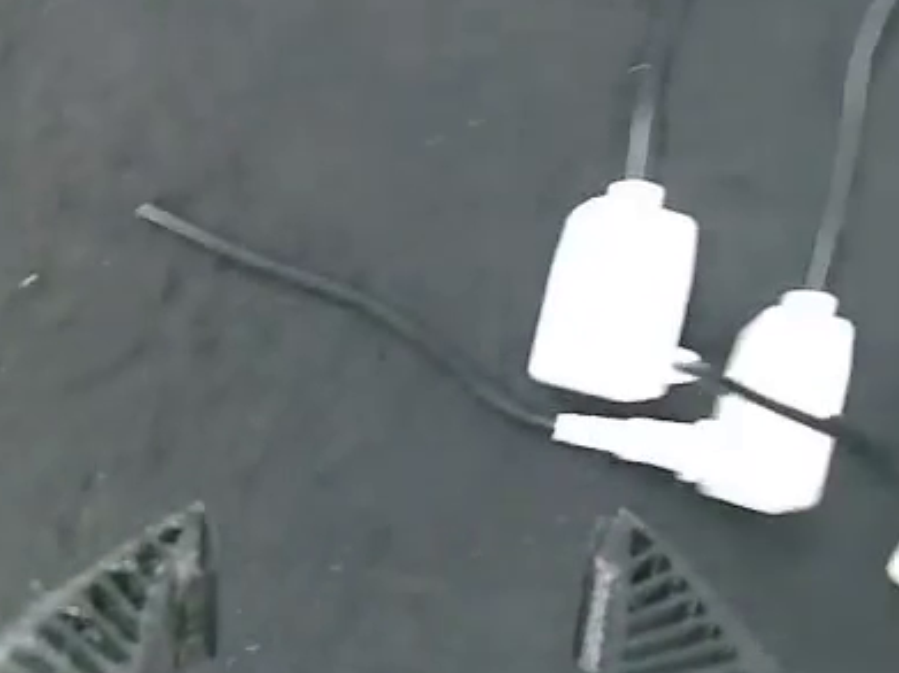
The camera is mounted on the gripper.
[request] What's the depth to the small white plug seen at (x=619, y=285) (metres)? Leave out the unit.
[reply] 0.265
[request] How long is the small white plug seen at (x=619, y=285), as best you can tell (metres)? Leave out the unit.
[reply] 0.057
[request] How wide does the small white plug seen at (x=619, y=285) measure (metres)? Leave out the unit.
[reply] 0.036
